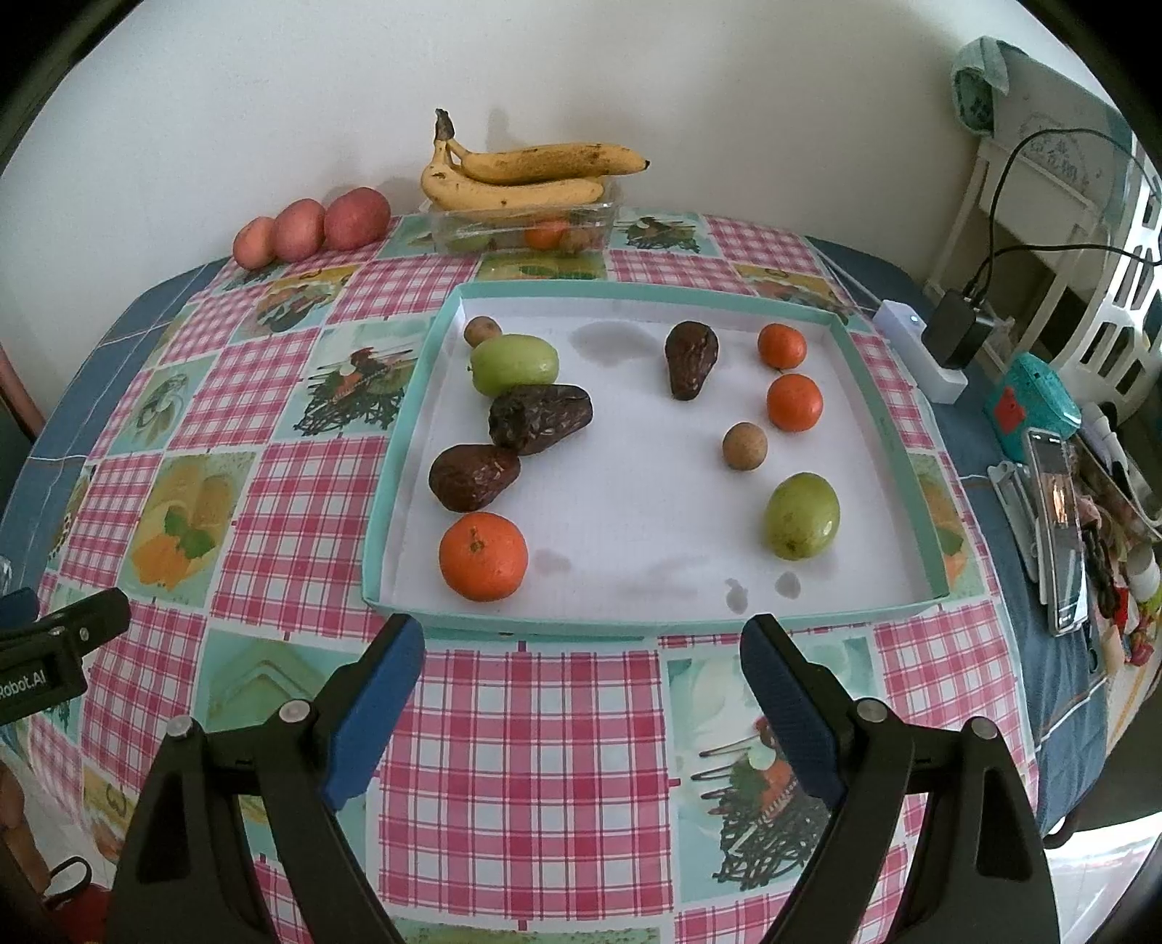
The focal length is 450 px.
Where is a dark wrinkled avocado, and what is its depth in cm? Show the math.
Position in the image: (530, 417)
Endpoints: (488, 421), (591, 417)
Size in pixels = sqrt((591 - 488)^2 + (421 - 417)^2) = 103 px
Real size ≈ 5.4 cm
Depth = focal length * real size / size in pixels = 450 * 5.4 / 103 = 23.6 cm
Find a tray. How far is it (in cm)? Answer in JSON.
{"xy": [643, 536], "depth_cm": 21.5}
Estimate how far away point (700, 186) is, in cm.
42.2
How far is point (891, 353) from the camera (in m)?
0.306
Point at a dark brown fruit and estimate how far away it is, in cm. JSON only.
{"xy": [691, 346], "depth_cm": 25.2}
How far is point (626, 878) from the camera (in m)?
0.131
